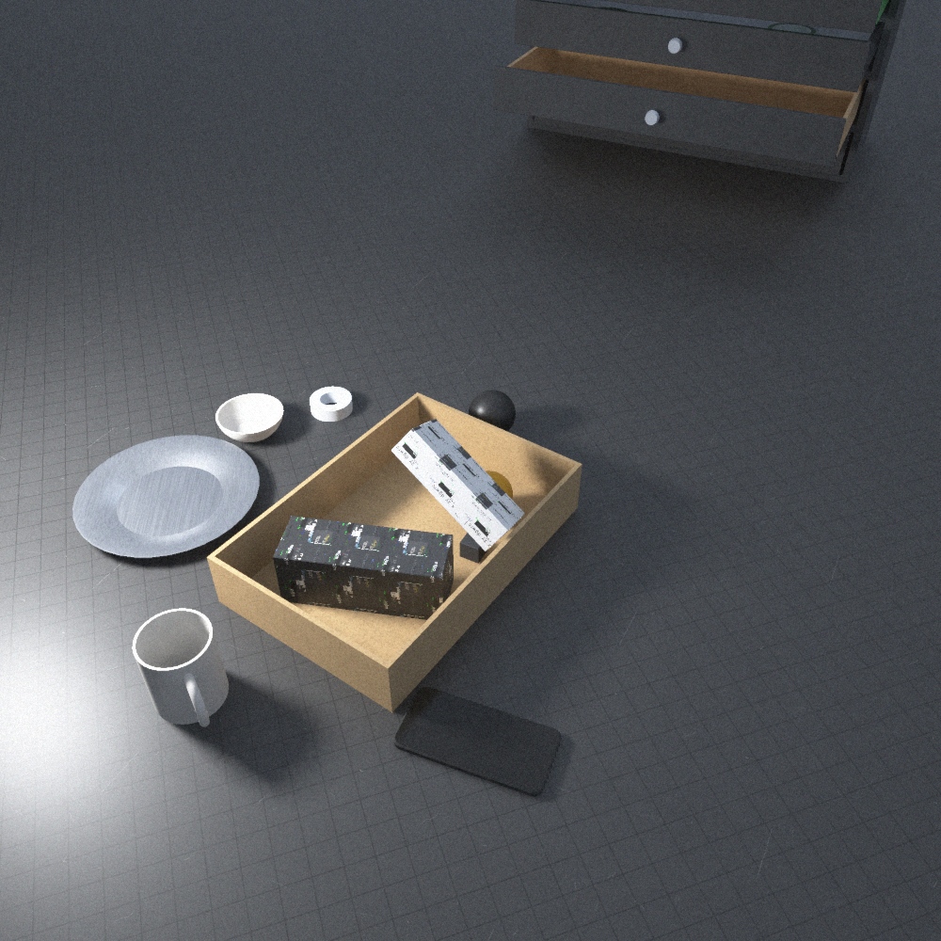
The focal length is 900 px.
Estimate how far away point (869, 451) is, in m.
1.256
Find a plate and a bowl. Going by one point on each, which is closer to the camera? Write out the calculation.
Plate: at (166, 496), depth ≈ 118.1 cm
Bowl: at (249, 417), depth ≈ 130.4 cm
Comparison: 118.1 < 130.4
Closer: plate
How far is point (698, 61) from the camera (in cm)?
178.4
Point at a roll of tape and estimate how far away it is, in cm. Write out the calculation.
Position in the image: (333, 409)
Edges: (311, 404), (351, 404)
Apparent span = 351 - 311 = 40 px
Real span ≈ 5.9 cm
Distance = focal length · real span / apparent span = 900 · 5.9 / 40 = 132.8 cm
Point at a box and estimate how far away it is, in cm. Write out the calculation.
Position in the image: (364, 567)
Edges: (358, 609), (368, 525)
Apparent span = √((368 - 358)² + (609 - 525)²) = 85 px
Real span ≈ 9.6 cm
Distance = focal length · real span / apparent span = 900 · 9.6 / 85 = 101.6 cm
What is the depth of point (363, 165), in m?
2.008
